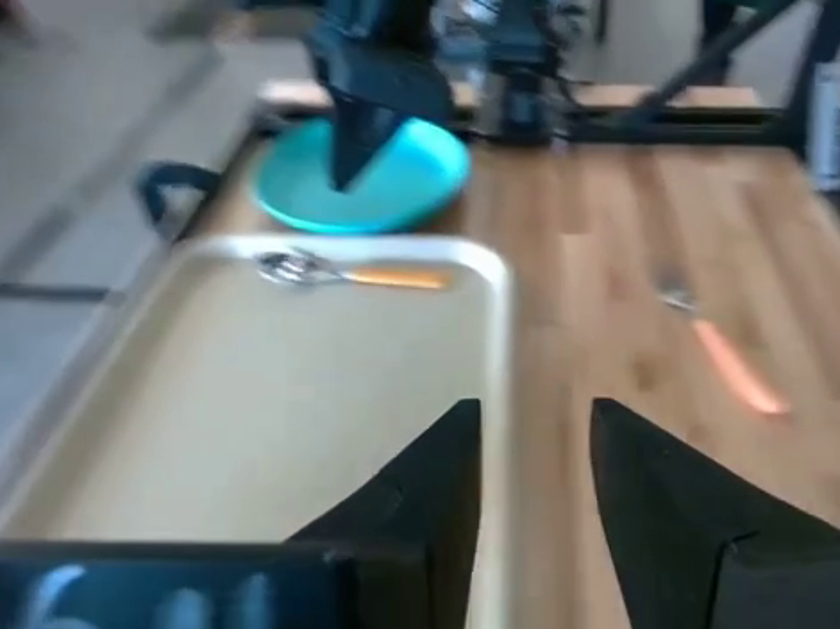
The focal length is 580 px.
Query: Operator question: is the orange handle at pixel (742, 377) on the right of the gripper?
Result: yes
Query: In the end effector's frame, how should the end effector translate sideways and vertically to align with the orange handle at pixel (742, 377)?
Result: 205mm to the right, 155mm down
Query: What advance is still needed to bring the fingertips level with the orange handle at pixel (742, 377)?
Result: 356mm
